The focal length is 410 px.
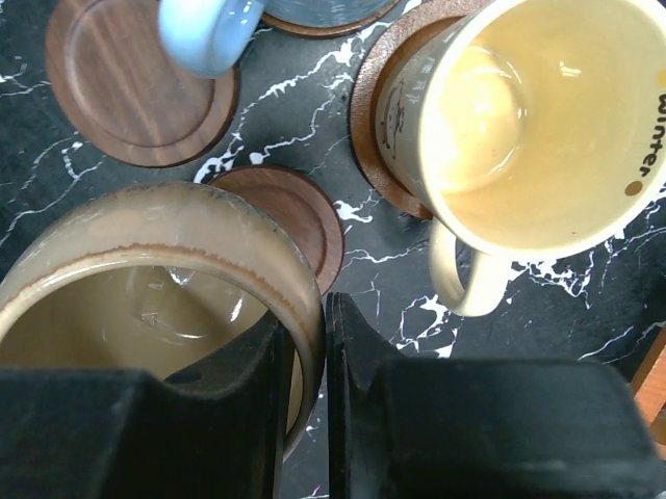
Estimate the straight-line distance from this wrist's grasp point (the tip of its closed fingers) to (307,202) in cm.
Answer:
8.4

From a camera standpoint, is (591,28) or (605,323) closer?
(591,28)

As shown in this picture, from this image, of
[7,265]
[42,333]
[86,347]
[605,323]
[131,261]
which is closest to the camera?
[131,261]

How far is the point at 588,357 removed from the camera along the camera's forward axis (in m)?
0.272

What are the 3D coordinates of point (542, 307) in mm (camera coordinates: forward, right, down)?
(257, 132, 34)

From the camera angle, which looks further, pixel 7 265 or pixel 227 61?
pixel 7 265

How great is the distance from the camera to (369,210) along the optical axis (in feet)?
0.758

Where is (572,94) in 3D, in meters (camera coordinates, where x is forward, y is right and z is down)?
(0.159, 0.094, -0.062)

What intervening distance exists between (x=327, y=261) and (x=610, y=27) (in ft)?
0.519

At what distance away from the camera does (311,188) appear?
21.8 cm

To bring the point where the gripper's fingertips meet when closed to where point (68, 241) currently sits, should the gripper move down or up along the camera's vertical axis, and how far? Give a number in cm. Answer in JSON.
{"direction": "up", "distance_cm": 2.0}

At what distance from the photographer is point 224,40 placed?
148 millimetres

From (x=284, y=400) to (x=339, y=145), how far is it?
0.151m

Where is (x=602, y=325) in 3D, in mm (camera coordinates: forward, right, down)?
(264, 174, 47)

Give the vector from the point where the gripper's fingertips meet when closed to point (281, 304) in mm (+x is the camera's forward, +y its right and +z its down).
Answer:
(-40, -6, -3)

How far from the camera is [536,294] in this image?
254mm

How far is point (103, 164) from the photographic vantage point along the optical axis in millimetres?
216

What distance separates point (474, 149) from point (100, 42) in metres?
0.187

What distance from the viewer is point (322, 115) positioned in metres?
0.212

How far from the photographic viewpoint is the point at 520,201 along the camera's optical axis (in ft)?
0.552

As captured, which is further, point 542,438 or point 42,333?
point 42,333

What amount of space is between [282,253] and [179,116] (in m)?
0.123

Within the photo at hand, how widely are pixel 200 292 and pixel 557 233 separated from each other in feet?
0.445

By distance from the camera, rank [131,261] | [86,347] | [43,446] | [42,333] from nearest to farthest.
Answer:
[43,446], [131,261], [42,333], [86,347]

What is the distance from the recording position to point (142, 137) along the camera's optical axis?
20.6 centimetres

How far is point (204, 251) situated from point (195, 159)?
12.9cm

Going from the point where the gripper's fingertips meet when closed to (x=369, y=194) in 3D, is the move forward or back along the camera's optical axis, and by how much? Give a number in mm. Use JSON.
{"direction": "forward", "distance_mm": 79}
